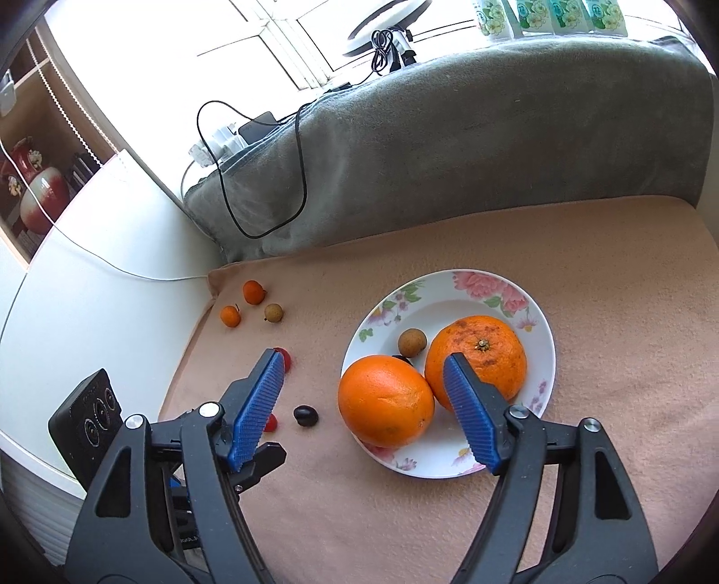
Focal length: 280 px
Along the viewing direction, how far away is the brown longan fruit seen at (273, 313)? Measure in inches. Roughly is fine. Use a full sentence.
From where the picture was taken, the brown longan fruit seen at (273, 313) is about 15 inches away.
